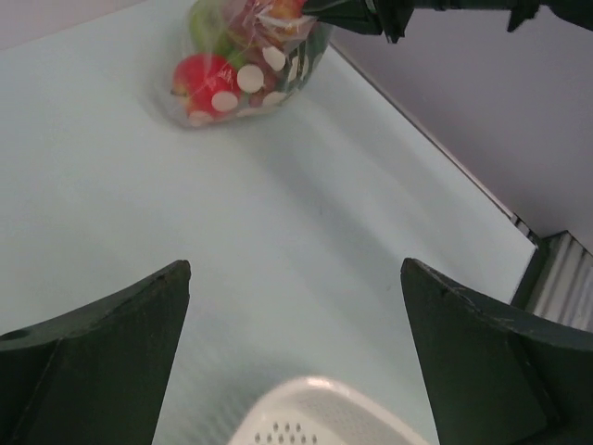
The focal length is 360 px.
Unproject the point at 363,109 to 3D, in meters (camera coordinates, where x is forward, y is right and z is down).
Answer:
(0.583, 0.110, -0.182)

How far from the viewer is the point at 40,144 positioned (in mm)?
375

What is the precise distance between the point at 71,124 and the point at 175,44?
0.623ft

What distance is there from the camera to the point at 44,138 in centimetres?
37.9

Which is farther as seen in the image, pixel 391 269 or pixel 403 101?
pixel 403 101

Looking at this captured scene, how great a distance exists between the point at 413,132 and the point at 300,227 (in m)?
0.290

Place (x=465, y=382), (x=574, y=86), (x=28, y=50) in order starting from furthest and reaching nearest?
(x=574, y=86) > (x=28, y=50) > (x=465, y=382)

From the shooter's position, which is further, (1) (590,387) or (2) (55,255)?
(2) (55,255)

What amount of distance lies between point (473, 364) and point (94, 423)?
9.1 centimetres

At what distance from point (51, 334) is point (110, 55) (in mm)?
479

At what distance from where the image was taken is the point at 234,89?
16.36 inches

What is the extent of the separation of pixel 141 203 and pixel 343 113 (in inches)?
13.02

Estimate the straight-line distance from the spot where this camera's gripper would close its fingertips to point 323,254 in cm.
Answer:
30.7

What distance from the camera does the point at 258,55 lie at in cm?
39.6

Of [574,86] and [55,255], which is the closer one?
[55,255]

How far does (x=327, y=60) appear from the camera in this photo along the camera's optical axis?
1.951ft

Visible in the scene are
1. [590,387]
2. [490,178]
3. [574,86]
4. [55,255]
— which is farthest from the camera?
[490,178]

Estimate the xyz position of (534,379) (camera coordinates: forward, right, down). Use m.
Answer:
(0.066, 0.044, 0.029)

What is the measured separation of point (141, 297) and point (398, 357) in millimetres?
400

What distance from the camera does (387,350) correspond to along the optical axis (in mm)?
435

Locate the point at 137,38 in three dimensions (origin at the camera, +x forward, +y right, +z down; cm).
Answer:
(47.7, -21.0, -24.3)

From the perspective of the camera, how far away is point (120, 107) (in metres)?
0.426

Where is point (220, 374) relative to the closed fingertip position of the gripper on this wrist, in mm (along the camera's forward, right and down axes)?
(211, -74, 135)

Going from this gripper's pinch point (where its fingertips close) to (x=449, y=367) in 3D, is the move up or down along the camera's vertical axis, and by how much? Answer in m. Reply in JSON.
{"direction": "down", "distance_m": 0.024}

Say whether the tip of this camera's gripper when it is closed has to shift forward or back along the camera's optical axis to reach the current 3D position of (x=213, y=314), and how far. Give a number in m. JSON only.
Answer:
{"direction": "forward", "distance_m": 0.230}

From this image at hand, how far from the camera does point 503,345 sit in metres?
0.075

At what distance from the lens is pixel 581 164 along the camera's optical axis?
55.6 cm
